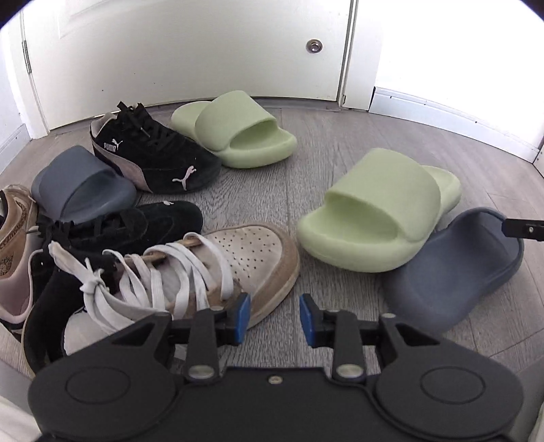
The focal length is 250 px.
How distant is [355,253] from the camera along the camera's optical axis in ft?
0.646

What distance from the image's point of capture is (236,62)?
41.1 centimetres

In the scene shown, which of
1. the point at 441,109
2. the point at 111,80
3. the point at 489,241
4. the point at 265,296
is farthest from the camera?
the point at 441,109

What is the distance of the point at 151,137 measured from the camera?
284mm

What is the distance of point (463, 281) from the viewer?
8.10 inches

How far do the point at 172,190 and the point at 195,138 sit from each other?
120 mm

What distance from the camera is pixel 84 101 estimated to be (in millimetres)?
415

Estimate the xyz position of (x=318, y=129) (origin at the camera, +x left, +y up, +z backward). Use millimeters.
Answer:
(-74, 192, -423)

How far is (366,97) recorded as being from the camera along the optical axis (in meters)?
0.468

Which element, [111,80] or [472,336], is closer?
[472,336]

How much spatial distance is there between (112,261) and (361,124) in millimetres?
483

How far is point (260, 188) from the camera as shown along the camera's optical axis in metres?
0.313

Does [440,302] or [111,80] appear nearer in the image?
[440,302]

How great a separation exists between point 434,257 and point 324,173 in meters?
0.185

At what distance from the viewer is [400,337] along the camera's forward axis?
0.071 metres

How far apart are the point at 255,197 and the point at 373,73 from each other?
0.390 m

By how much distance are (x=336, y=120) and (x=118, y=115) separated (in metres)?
0.388

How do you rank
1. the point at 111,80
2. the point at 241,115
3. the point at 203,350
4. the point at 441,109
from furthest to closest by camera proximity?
the point at 441,109 > the point at 111,80 > the point at 241,115 > the point at 203,350

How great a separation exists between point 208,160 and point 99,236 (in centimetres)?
17.0

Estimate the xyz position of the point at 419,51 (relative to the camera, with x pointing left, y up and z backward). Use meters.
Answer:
(-0.304, 0.396, -0.369)

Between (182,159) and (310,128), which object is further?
(310,128)

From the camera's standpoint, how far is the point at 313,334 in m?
0.093

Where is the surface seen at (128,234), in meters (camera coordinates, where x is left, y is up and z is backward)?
(0.128, 0.002, -0.191)
